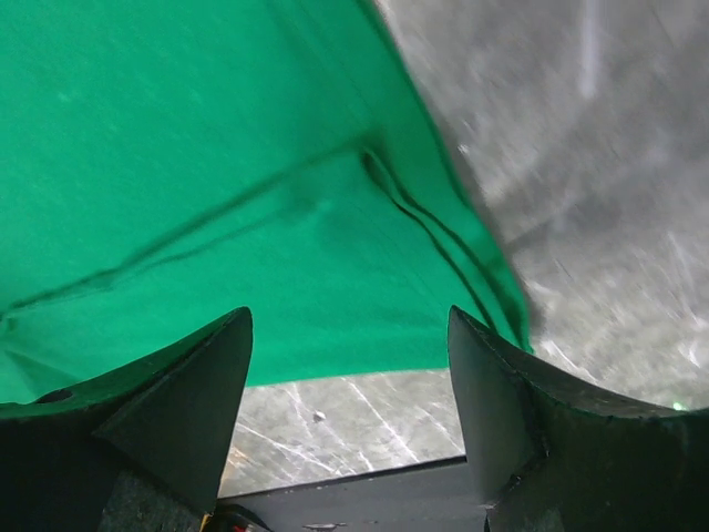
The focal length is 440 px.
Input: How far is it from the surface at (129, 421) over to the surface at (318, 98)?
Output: ~9.9 cm
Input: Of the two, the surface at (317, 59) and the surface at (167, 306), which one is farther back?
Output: the surface at (167, 306)
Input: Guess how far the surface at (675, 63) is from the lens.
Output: ~9.9 cm
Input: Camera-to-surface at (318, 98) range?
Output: ~13.0 cm
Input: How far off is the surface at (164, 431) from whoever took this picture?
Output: ~8.5 cm
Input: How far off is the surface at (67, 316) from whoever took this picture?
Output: ~29.1 cm
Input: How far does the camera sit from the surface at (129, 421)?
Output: ~7.2 cm
